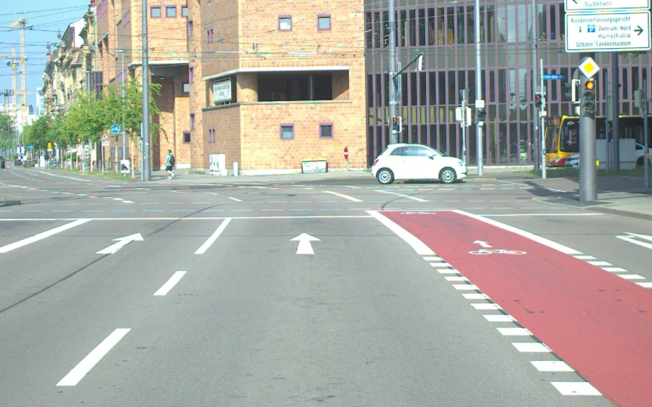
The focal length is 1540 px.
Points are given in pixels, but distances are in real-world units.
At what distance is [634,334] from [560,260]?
25.1 ft

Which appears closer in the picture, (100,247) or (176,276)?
(176,276)

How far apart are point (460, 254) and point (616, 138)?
5158 cm

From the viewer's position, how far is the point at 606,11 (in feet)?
132

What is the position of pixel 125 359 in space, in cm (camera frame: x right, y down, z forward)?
(-141, 110, 1092)

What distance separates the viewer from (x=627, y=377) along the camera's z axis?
10.3 m

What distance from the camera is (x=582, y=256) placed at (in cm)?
2106

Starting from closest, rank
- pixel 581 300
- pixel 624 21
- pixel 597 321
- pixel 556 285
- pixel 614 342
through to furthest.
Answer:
pixel 614 342 → pixel 597 321 → pixel 581 300 → pixel 556 285 → pixel 624 21

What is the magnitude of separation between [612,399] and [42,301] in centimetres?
718

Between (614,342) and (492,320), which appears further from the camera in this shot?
(492,320)

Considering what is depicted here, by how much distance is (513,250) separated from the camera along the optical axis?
72.2 feet

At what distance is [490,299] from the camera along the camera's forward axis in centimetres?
1552

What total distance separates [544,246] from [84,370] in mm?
13517

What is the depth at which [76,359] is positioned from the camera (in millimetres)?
10919

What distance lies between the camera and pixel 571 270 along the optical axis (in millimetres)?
18784

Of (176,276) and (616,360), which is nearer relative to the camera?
(616,360)

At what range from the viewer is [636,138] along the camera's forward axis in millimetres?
71805

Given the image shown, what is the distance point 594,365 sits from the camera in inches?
429

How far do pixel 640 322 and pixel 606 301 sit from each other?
5.91 ft

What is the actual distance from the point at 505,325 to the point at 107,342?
3.53 metres

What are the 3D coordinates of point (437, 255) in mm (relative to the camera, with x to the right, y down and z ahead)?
(1541, 715, 21278)

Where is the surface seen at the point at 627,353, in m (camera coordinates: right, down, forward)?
(2.25, 1.11, 11.49)

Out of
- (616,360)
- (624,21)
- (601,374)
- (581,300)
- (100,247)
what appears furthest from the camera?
(624,21)
